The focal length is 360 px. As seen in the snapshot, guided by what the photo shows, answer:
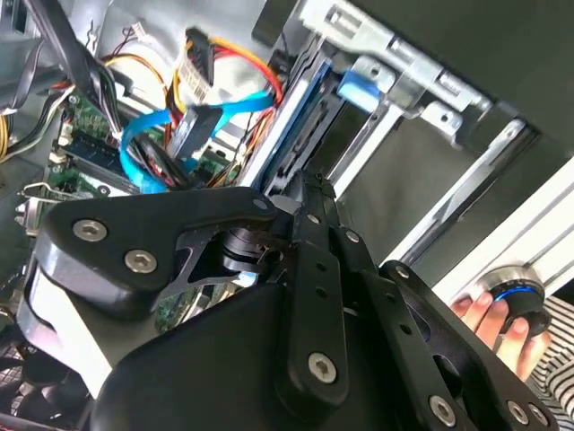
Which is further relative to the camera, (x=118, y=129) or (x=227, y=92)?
(x=227, y=92)

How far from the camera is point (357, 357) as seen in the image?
78 millimetres

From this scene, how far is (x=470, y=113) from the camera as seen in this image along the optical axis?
0.141 metres

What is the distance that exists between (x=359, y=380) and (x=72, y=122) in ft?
1.047

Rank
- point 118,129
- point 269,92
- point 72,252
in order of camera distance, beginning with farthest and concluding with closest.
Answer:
1. point 118,129
2. point 269,92
3. point 72,252

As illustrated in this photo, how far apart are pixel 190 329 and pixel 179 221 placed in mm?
30

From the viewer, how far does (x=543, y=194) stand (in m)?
0.341

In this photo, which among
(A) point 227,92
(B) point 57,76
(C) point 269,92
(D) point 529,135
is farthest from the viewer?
(A) point 227,92

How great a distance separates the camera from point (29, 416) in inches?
11.59

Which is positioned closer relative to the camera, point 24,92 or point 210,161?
point 24,92

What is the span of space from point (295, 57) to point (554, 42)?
0.171 m

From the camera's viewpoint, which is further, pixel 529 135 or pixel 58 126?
pixel 58 126

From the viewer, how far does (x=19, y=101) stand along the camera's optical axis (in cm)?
21.7

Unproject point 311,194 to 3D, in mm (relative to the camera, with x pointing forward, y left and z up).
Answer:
(137, -10, 7)

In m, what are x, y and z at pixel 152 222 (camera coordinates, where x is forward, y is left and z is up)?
(0.082, 0.031, -0.002)

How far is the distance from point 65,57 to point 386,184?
0.212m

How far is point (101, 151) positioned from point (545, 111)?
304mm

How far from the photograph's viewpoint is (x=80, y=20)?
22.0 centimetres

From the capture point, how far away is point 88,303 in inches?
2.61

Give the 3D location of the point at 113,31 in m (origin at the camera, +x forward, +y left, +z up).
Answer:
(0.269, 0.131, 0.139)

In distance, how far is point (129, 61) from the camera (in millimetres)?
278

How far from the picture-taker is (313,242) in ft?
0.360
